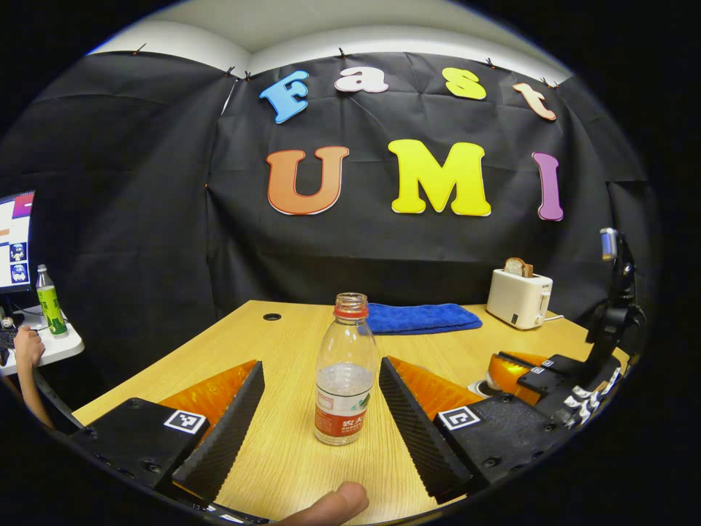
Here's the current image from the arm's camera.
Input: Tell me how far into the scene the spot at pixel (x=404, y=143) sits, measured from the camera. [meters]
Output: Looks like 0.667 m.
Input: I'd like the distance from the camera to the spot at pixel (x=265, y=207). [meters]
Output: That's 0.728 m.
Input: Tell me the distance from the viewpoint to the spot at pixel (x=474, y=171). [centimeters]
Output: I'd say 64.8 cm.
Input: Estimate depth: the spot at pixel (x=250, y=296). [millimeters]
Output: The spot at pixel (x=250, y=296) sits about 776 mm away.
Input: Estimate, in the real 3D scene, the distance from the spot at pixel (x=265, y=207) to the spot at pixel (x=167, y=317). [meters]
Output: Close to 0.540 m.
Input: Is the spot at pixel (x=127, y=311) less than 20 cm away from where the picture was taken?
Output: Nope
